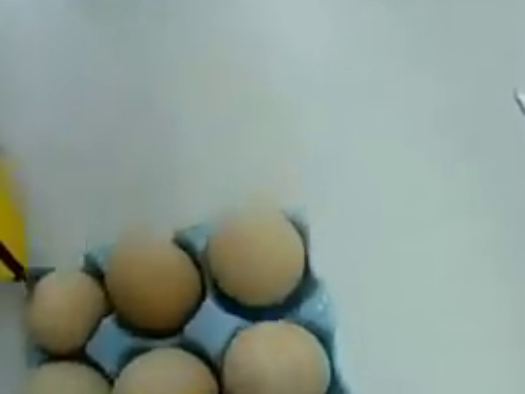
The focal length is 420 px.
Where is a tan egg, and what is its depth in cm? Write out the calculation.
Pixel: (277, 363)
Edge pixels: (223, 373), (329, 373)
Size in pixels = 329 - 223 = 106 px
Real size ≈ 4.0 cm
Distance from the camera = focal length × real size / size in pixels = 420 × 4.0 / 106 = 15.8 cm
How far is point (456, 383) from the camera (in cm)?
18.9
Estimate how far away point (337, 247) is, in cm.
21.8
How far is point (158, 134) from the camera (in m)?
0.25
